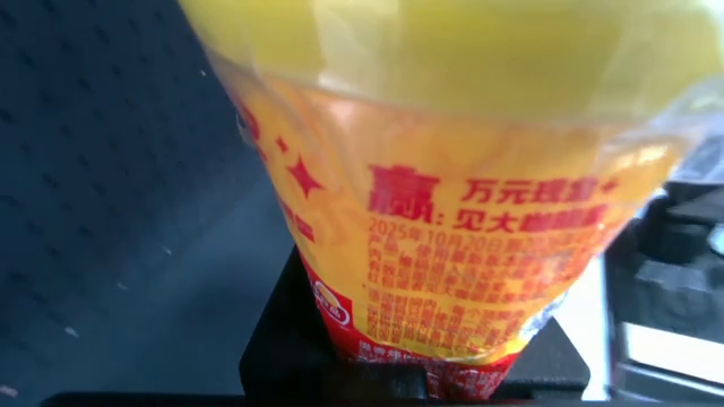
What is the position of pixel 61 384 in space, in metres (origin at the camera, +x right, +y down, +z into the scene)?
(-0.206, 0.122, 0.252)

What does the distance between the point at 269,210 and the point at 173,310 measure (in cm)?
14.4

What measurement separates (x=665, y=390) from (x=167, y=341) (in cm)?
47.3

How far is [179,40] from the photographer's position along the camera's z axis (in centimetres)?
27.6

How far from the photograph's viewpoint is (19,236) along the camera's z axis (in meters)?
0.201

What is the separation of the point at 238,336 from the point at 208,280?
0.200ft

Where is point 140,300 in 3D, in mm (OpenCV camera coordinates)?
(-179, 75, 299)

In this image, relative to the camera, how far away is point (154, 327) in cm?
28.4

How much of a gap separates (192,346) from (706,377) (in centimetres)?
47.9

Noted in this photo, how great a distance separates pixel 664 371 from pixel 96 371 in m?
0.513

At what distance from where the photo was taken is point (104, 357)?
26.3 centimetres

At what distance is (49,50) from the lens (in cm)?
19.1

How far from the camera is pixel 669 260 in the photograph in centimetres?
47.7

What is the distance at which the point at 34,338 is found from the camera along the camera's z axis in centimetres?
22.5

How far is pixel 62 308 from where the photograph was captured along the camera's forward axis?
0.783 feet

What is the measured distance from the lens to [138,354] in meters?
0.267

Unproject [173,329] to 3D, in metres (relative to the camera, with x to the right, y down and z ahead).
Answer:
(-0.145, 0.095, 0.285)

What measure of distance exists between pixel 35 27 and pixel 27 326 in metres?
0.169
